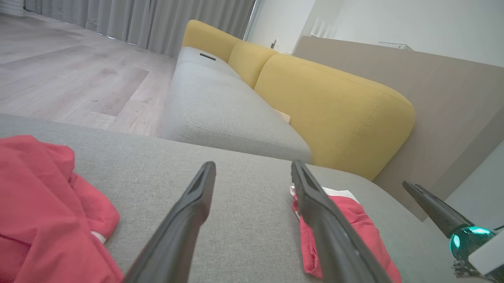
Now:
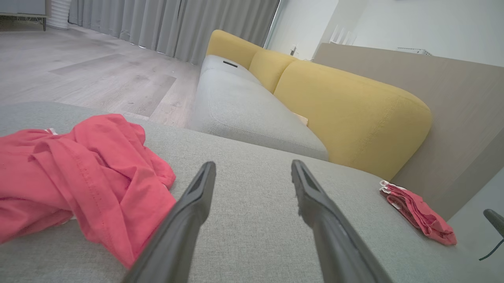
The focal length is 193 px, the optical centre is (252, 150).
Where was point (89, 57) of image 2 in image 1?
[47, 48]
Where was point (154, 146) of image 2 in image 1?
[97, 168]
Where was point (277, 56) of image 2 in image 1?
[257, 48]
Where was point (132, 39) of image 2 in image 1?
[99, 28]
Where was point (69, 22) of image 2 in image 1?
[26, 9]
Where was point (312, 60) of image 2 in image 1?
[293, 54]
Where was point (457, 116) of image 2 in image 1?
[440, 113]
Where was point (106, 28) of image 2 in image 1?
[69, 16]
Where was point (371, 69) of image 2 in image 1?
[353, 64]
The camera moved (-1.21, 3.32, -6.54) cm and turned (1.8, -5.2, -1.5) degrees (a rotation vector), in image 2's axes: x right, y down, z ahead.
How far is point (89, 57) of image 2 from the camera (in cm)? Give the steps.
In image 1: (47, 48)
Lens distortion: too large to triangulate
Estimated depth ≈ 172.3 cm
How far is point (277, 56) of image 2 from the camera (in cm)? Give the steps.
In image 1: (257, 48)
Lens distortion: small
Corrected for the turn = (257, 48) rotated by (-1.8, 5.2, 1.5) degrees = (277, 55)
Shift in y = 55 - 56 = -1 px, too small to triangulate
Estimated depth ≈ 189.4 cm
